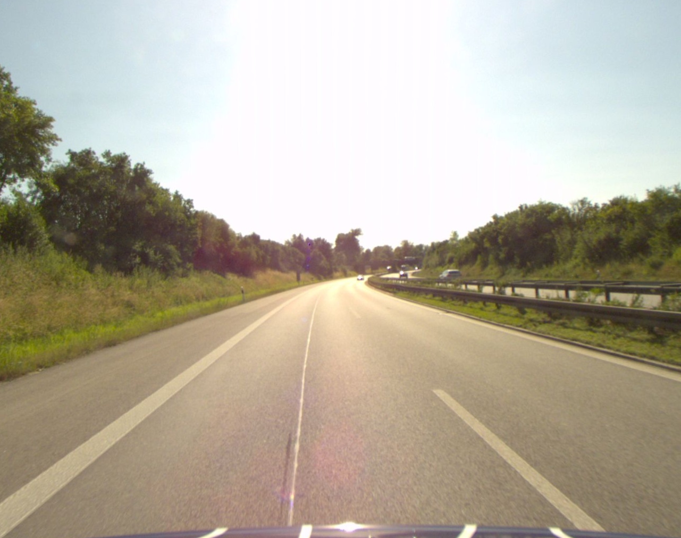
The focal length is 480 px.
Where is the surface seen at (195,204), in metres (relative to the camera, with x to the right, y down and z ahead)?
(-12.76, -5.51, 41.11)

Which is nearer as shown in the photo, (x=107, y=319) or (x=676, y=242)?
(x=107, y=319)

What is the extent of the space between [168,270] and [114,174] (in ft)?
25.3

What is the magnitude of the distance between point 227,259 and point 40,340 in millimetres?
47158

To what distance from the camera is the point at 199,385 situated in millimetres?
7465

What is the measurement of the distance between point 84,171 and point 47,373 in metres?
23.7

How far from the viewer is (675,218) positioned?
36.5m

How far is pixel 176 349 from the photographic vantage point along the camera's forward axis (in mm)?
11434

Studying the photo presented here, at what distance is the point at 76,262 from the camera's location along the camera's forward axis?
21780mm

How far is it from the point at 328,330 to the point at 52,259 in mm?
12904

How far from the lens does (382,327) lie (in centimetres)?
1564

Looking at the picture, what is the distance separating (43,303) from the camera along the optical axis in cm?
1457

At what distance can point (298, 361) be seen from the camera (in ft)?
31.5

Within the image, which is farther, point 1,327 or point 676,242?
point 676,242

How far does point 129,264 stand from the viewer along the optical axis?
28.3 meters

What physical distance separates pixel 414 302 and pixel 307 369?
19602 millimetres

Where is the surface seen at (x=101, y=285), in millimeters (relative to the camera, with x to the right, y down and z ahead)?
(-11197, 783, 21722)

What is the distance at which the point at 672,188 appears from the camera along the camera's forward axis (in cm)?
3992

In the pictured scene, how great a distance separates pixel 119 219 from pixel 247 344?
26.0 m

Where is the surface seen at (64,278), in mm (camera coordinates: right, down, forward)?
(-11192, 389, 18661)

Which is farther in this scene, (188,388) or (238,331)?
(238,331)

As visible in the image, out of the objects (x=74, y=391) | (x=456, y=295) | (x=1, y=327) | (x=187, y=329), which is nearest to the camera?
(x=74, y=391)

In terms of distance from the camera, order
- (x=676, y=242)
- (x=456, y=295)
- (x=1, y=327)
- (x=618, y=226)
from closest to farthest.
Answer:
(x=1, y=327) < (x=456, y=295) < (x=676, y=242) < (x=618, y=226)
